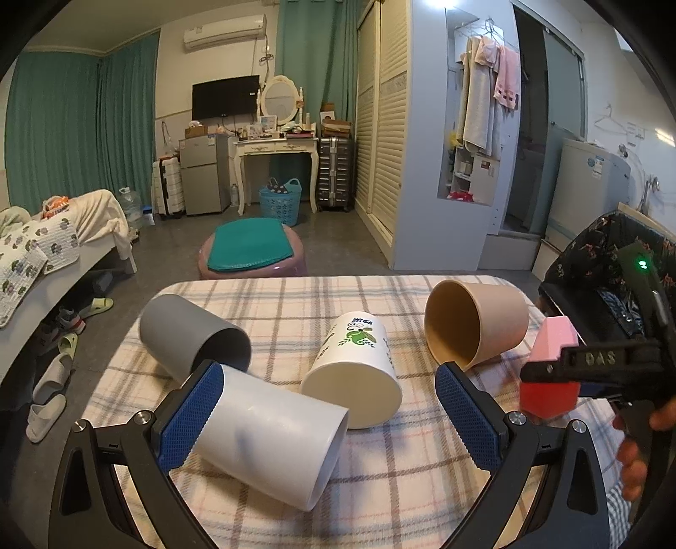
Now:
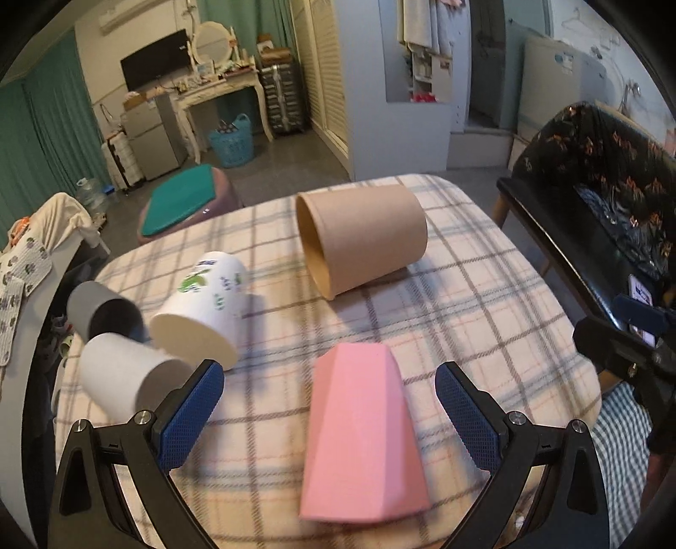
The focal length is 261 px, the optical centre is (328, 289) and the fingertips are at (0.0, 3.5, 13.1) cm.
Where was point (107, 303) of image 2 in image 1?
[224, 330]
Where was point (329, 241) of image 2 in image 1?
[485, 327]
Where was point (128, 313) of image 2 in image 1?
[241, 348]
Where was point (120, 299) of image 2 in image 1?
[237, 329]
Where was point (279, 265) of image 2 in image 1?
[399, 338]
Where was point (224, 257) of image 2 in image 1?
[375, 319]
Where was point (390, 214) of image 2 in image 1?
[514, 310]
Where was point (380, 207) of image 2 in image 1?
[509, 303]
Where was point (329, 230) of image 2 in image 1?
[485, 318]
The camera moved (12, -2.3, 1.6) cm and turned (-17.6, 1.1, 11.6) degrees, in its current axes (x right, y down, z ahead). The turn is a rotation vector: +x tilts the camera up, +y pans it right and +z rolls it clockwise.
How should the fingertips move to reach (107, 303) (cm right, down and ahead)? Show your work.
In image 1: (224, 330)
Lens distortion: too large to triangulate
Depth by eye ≈ 17.1 cm
Right of the camera ≈ -19.8 cm
Down from the camera ≈ 1.2 cm
From the fingertips = (right, down, depth) - fingertips = (-19.8, 1.2, 17.1) - (0.0, 3.5, 13.1) = (-19.8, -2.3, 4.0) cm
Between the fingers? no
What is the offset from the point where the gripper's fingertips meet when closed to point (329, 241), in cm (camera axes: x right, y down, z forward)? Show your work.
In image 1: (485, 327)
Lens distortion: too large to triangulate
Depth by eye ≈ 16.6 cm
Right of the camera = (x - centre x) × depth / focal length = (329 - 328) × 16.6 / 261 = 0.1 cm
Down from the camera = (y - centre y) × depth / focal length = (241 - 289) × 16.6 / 261 = -3.1 cm
From the fingertips = (right, down, depth) - fingertips = (0.1, -3.1, 16.6) - (0.0, 3.5, 13.1) = (0.1, -6.6, 3.5) cm
Between the fingers? no
